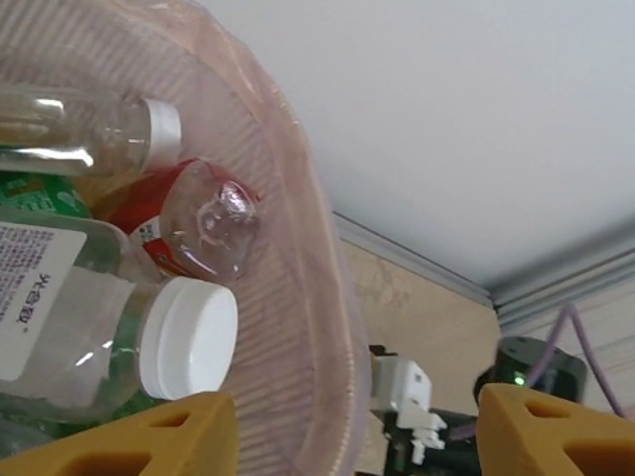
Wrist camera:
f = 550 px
Is the spot at pixel (x=234, y=116) or the spot at pixel (x=631, y=278) the nearer one?
(1) the spot at pixel (x=234, y=116)
(2) the spot at pixel (x=631, y=278)
=> (1) the spot at pixel (x=234, y=116)
What depth does the camera see the spot at pixel (x=361, y=133) at?
(1) 114.2 cm
(2) 171.1 cm
(3) 76.2 cm
(4) 50.9 cm
=> (3) 76.2 cm
How much is the distance from the spot at pixel (x=631, y=278) to the spot at pixel (x=234, y=116)?
(1) 89.7 cm
(2) 154.4 cm
=> (1) 89.7 cm
Depth of the spot at pixel (x=544, y=411) from the viewer?
(1) 2.4 cm
(2) 1.3 cm
(3) 4.3 cm
(4) 7.9 cm
=> (4) 7.9 cm
